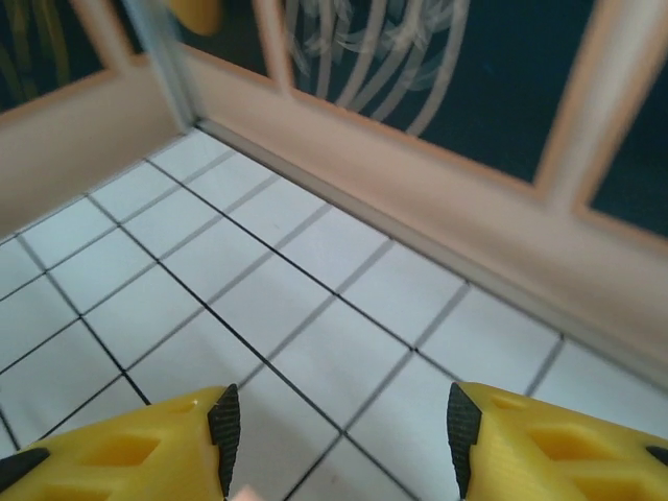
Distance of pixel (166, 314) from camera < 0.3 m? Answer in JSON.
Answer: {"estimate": false}
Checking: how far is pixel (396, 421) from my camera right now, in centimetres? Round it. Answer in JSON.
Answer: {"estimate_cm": 35}
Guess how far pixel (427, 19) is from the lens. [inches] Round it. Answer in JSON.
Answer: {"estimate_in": 13}
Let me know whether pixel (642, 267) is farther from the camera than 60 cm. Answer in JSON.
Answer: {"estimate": false}
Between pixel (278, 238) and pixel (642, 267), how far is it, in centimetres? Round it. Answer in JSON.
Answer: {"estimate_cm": 36}
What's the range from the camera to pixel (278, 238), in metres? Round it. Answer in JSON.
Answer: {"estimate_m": 0.50}
